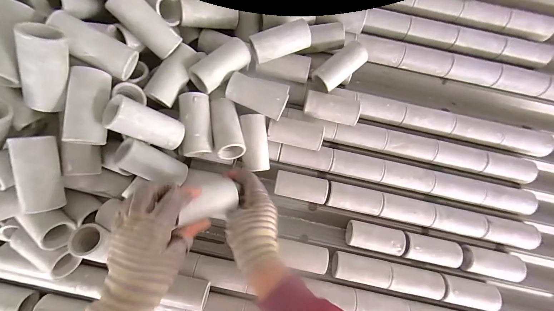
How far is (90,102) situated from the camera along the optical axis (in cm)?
29.0

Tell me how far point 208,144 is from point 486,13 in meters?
0.508

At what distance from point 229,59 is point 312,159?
0.194 m

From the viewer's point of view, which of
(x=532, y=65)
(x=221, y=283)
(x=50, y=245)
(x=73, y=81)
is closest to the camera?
(x=73, y=81)

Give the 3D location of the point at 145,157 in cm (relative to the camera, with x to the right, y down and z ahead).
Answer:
(-16.3, 0.3, 32.6)

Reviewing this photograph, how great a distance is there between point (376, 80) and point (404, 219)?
0.246m

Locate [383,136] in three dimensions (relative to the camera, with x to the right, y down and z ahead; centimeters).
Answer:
(17.1, -3.1, 42.4)

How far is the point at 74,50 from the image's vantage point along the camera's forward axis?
28.7cm

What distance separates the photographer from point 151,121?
1.014 feet

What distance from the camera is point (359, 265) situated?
407 mm

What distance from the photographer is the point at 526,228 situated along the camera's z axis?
1.335ft

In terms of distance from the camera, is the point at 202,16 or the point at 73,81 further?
the point at 202,16

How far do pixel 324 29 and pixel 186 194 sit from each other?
31.6 cm

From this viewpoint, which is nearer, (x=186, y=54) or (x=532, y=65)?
(x=186, y=54)

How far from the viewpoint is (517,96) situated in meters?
0.450

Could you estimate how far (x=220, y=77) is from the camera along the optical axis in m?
0.356

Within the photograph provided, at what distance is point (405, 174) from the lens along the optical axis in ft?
1.367

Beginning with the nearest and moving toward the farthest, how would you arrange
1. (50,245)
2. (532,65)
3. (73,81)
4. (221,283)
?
(73,81) < (50,245) < (221,283) < (532,65)

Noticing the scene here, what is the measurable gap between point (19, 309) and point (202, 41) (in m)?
0.476

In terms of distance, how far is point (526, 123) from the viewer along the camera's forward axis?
1.475ft

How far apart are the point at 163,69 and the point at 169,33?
46 millimetres

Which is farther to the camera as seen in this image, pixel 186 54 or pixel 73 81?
pixel 186 54

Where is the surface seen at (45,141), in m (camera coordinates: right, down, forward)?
(-0.259, -0.015, 0.296)
